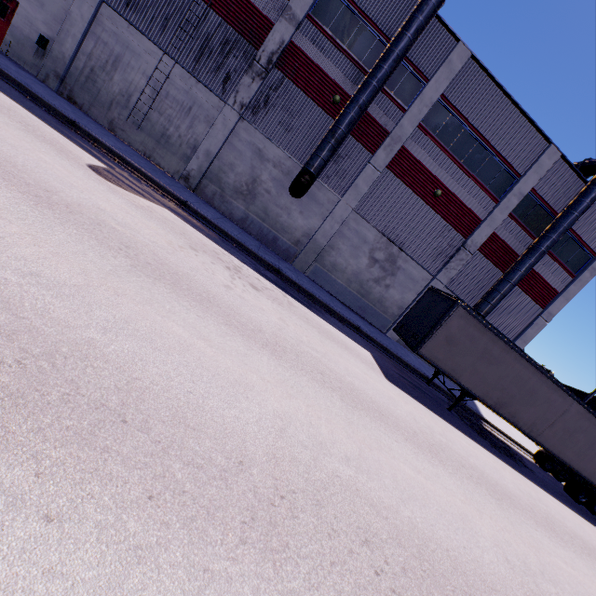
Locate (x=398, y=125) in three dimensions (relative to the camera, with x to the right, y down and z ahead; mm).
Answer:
(5606, -9674, 16688)

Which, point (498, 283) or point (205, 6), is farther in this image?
point (498, 283)

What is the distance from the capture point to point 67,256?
437 centimetres

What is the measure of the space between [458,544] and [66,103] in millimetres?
21114

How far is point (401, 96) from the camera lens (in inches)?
653

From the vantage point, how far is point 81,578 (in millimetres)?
1759

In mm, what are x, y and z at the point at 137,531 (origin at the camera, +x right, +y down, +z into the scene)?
(-1149, 1668, 2131)

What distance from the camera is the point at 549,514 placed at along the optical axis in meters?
9.88

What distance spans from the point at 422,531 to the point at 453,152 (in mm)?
19351

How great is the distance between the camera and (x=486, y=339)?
41.3ft

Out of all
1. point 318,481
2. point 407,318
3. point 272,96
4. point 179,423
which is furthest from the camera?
point 272,96

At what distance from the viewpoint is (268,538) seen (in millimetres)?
2730

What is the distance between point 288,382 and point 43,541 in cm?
404

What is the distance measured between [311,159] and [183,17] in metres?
9.17

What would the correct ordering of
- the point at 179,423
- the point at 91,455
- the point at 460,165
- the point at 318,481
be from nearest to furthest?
the point at 91,455 → the point at 179,423 → the point at 318,481 → the point at 460,165

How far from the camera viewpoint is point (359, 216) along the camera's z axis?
1817 cm

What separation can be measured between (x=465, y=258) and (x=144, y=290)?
19563mm

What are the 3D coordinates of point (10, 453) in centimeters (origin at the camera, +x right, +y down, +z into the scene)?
(-196, 106, 204)

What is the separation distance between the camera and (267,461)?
354cm

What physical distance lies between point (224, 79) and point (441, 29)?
38.6 feet

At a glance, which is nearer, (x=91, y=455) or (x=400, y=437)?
(x=91, y=455)

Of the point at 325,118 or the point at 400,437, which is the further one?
the point at 325,118

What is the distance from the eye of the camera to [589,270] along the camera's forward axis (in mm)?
19953
